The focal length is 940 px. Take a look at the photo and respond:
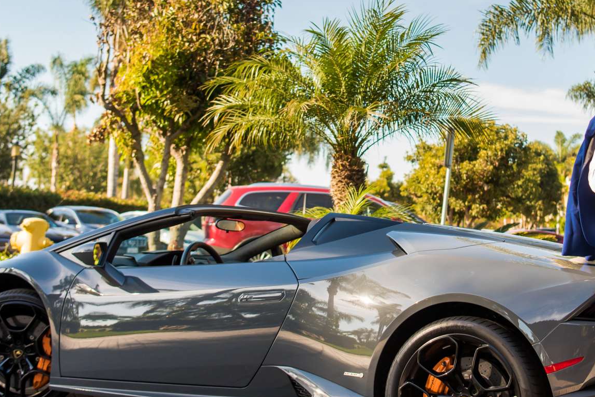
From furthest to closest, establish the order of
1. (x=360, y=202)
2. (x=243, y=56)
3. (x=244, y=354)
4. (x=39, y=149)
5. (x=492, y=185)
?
1. (x=39, y=149)
2. (x=492, y=185)
3. (x=243, y=56)
4. (x=360, y=202)
5. (x=244, y=354)

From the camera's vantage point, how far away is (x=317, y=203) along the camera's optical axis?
13881 mm

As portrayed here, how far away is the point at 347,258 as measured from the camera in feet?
15.2

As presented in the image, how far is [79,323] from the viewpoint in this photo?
5315mm

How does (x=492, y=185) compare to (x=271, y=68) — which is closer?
(x=271, y=68)

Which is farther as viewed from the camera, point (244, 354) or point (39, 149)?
point (39, 149)

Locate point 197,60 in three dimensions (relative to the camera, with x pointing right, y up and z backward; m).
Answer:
(-1.92, 2.67, -18.16)

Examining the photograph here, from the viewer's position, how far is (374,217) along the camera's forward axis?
4.91 metres

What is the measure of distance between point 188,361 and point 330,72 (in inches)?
279

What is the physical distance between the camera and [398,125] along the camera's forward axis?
11.8 metres

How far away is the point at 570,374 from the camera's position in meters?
3.84

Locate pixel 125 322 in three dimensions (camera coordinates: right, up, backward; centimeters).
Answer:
(-90, -65, -512)

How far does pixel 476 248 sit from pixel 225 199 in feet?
32.7

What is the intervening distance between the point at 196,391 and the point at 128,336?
1.67 feet

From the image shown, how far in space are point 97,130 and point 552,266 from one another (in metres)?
18.1

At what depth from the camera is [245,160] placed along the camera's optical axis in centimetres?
3066

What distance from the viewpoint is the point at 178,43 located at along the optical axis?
1787 centimetres

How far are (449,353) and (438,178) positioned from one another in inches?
1249

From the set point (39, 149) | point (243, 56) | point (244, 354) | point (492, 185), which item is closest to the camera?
point (244, 354)

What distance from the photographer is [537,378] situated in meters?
3.93

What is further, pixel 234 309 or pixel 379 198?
pixel 379 198

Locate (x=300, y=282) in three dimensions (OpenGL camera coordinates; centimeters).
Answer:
(2, -41, -466)

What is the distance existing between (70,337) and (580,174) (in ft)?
9.59
